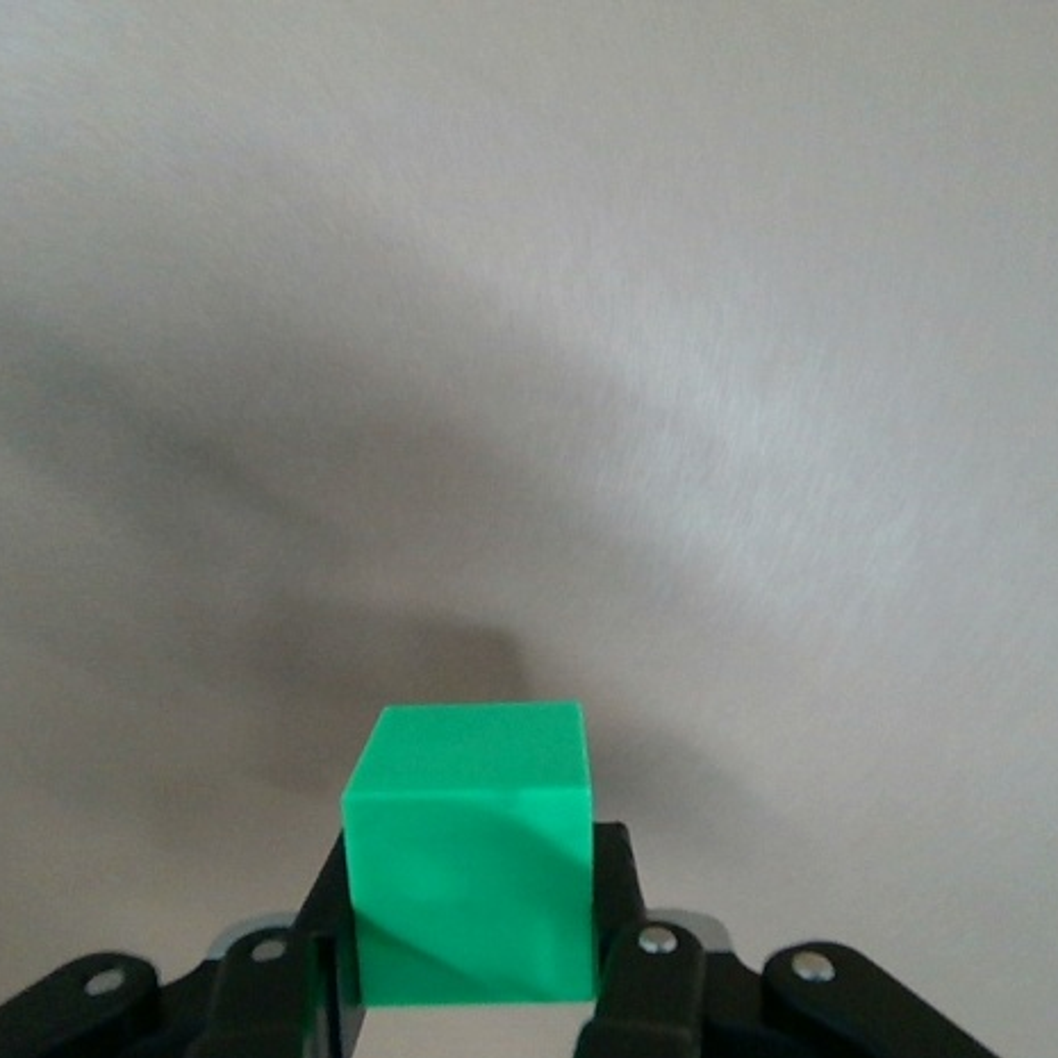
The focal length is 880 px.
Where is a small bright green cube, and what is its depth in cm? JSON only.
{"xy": [469, 797], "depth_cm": 12.2}
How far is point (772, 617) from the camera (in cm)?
18.7
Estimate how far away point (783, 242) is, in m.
0.175
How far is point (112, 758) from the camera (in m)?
0.192
